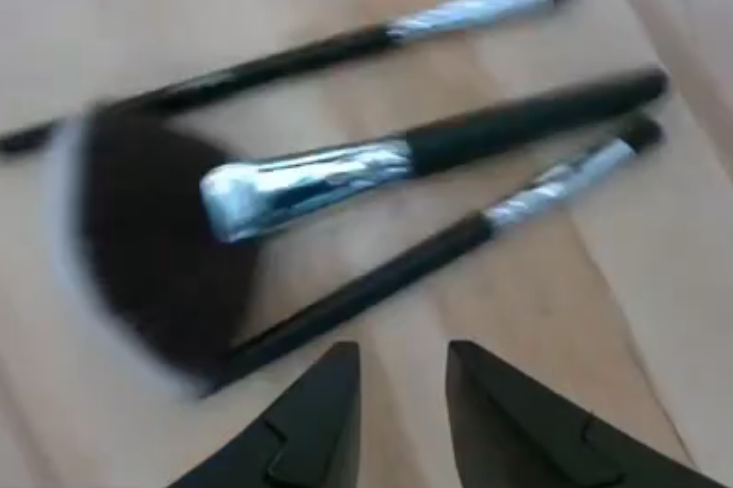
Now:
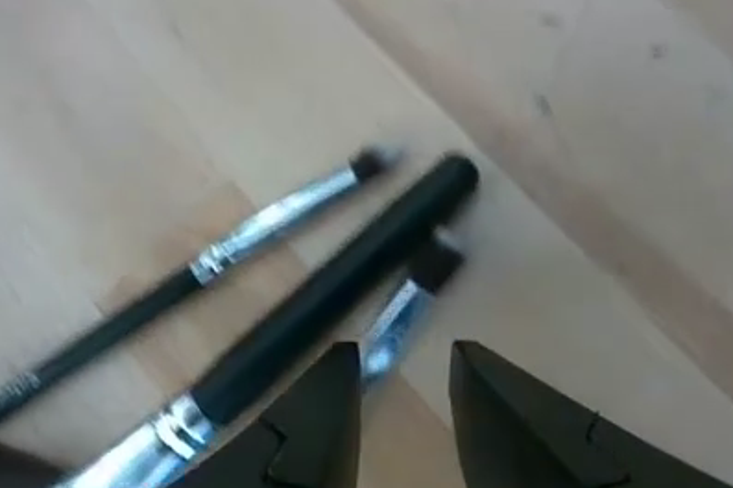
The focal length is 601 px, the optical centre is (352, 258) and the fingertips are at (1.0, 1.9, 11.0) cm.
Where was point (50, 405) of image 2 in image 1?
[230, 110]
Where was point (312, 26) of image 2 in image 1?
out of view
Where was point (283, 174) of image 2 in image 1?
out of view
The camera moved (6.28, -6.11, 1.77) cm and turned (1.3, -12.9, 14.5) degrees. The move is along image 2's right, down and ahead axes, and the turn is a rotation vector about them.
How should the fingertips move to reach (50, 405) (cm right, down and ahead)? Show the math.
Same point in image 1: (230, 110)
Lens distortion: small
With the camera's turn undone = (230, 110) rotated by (-1.3, 12.9, -14.5) degrees = (336, 145)
Shift in x = 336 - 50 = 286 px
Pixels from centre = 336 - 352 = -16 px
Depth = (focal length * move right - pixels from centre * move ahead) / shift = (601 * 6.28 - (-16) * 1.77) / 286 = (3774.28 - (-28.32)) / 286 = 3802.6 / 286 = 13.3 cm
Right of the camera = (x - centre x) * depth / focal length = (50 - 352) * 13.3 / 601 = -6.7 cm
Down from the camera = (y - centre y) * depth / focal length = (405 - 258) * 13.3 / 601 = 3.3 cm
From the fingertips = (right, down, depth) - fingertips = (-6.7, 3.3, 13.3) - (1.0, 1.9, 11.0) = (-7.7, 1.4, 2.3) cm
Would closing now pinch that exact spot? no
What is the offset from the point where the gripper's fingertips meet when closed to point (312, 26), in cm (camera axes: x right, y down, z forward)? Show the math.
Same point in image 1: out of view, so can't triangulate
Depth ~ 13.2 cm
Right of the camera = (x - centre x) * depth / focal length = (312 - 352) * 13.2 / 601 = -0.9 cm
Down from the camera = (y - centre y) * depth / focal length = (26 - 258) * 13.2 / 601 = -5.1 cm
From the fingertips = (right, down, depth) - fingertips = (-0.9, -5.1, 13.2) - (1.0, 1.9, 11.0) = (-1.9, -7.0, 2.2) cm
Would closing now pinch that exact spot? no
